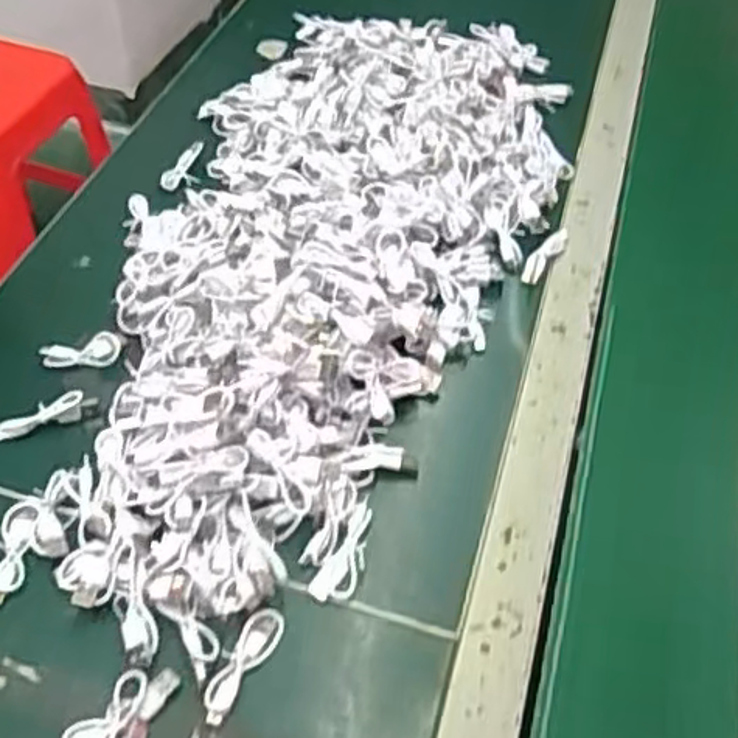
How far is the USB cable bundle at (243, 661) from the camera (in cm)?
50.2
